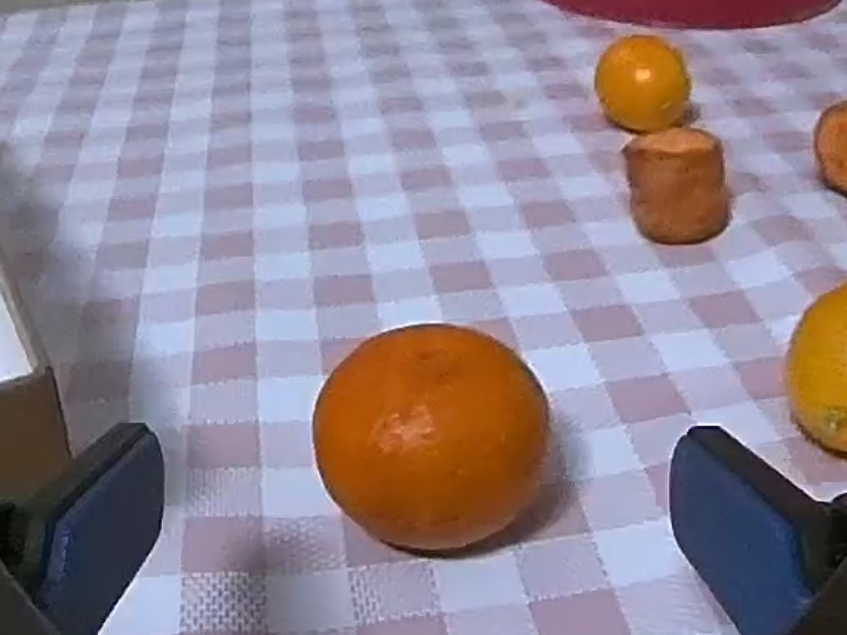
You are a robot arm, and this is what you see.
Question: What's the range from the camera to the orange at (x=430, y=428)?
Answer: The depth is 0.179 metres.

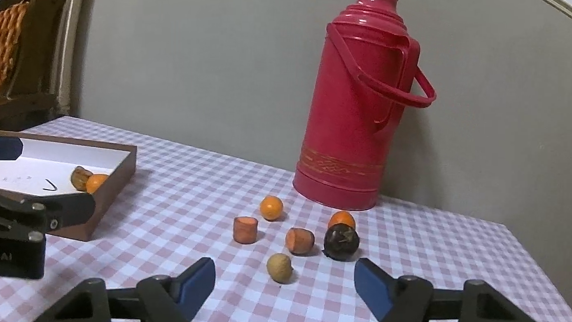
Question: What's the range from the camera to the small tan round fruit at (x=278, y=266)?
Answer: The depth is 0.288 metres.

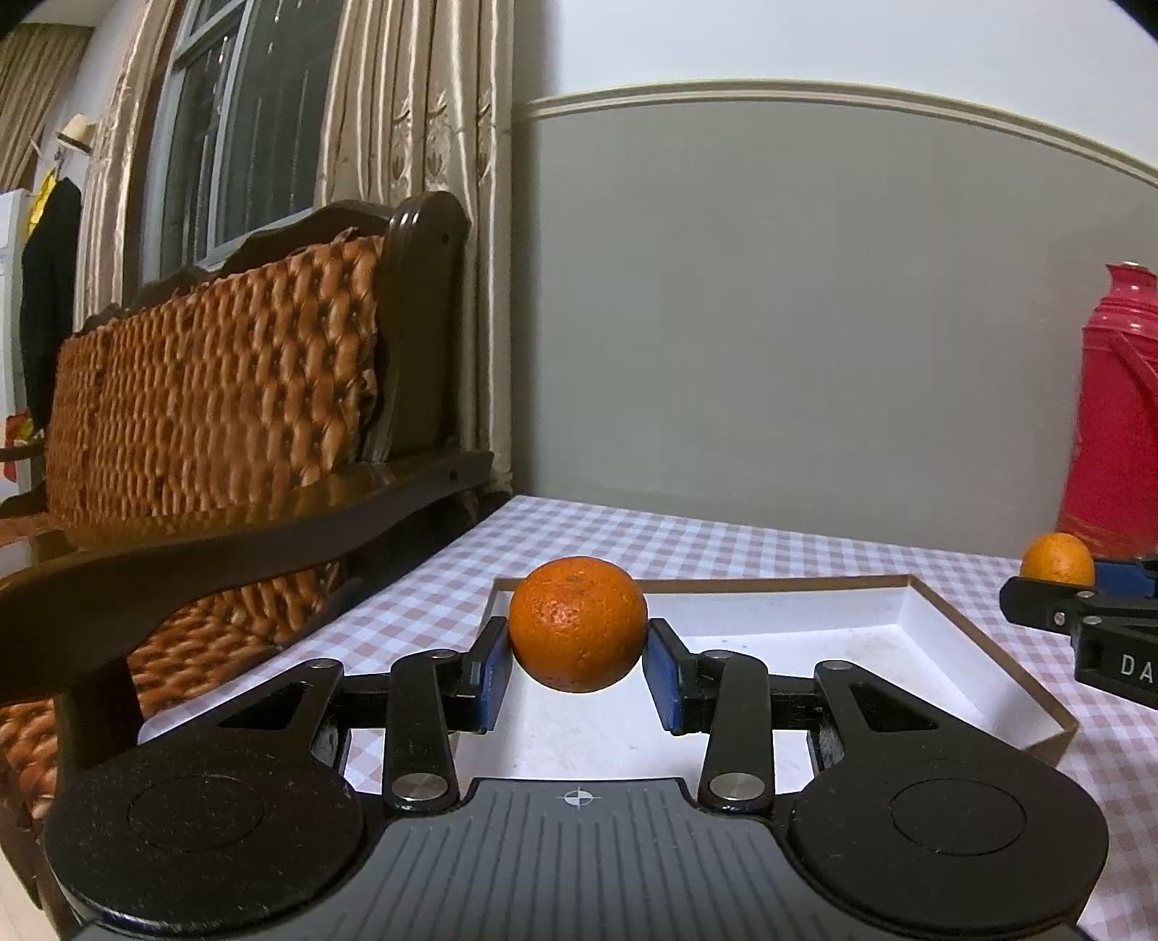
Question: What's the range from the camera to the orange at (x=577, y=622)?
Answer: The depth is 0.134 metres.

